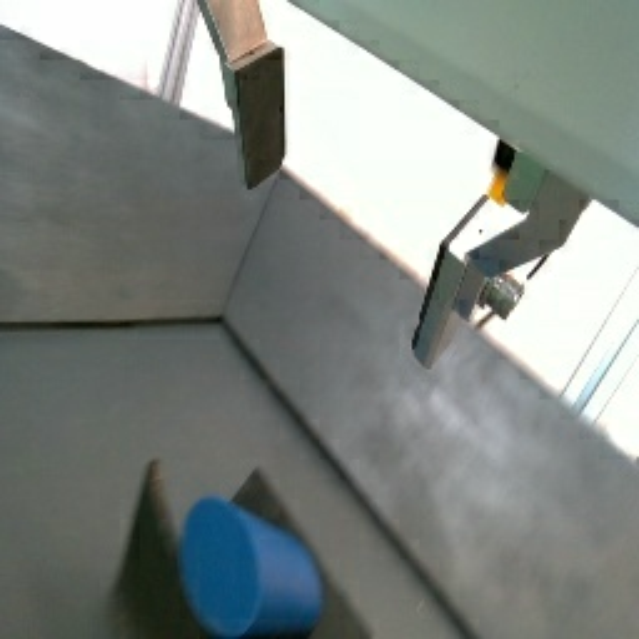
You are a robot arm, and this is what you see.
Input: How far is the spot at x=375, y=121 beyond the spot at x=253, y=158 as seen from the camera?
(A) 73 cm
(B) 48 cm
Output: B
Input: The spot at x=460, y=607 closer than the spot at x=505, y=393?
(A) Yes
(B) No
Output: A
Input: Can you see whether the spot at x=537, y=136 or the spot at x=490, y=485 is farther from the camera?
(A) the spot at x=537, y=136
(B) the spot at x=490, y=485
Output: B
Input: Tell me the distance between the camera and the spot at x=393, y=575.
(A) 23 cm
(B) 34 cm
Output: B
